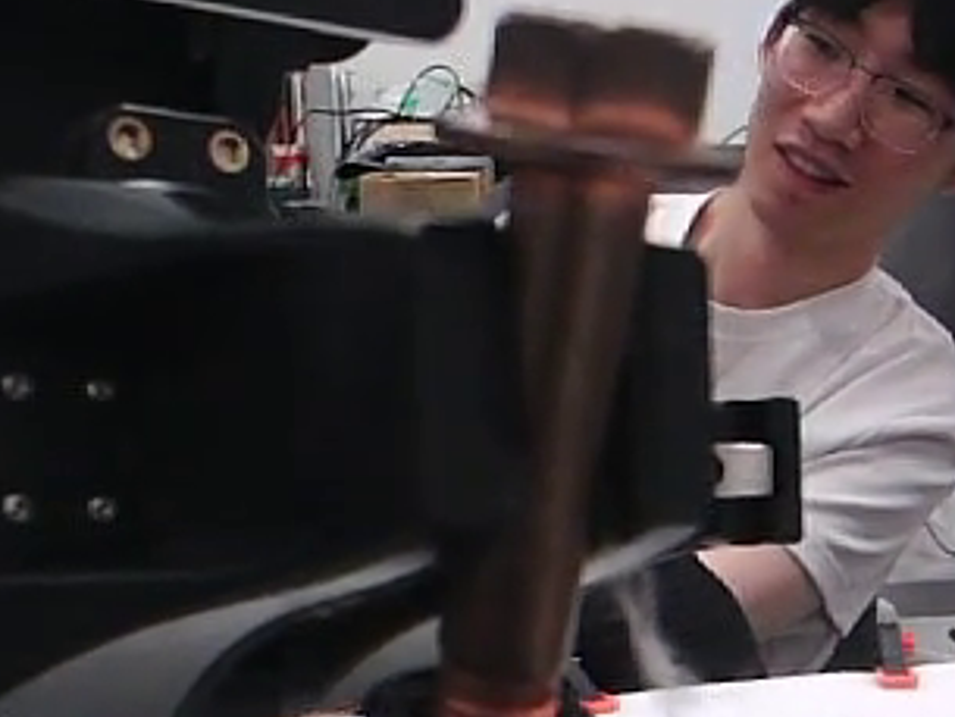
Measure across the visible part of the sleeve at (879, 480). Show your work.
Physical size ≈ 7.5 cm
Edges: (831, 442), (927, 518)
Size in pixels = √((927 − 831)² + (518 − 442)²) = 122 px
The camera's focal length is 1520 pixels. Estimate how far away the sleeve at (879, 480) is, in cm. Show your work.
Distance from the camera = focal length × physical size / size in pixels = 1520 × 7.5 / 122 = 93.4 cm
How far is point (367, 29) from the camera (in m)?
0.177
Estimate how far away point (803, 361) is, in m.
0.940
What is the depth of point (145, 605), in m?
0.125
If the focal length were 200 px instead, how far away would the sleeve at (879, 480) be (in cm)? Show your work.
Distance from the camera = focal length × physical size / size in pixels = 200 × 7.5 / 122 = 12.3 cm
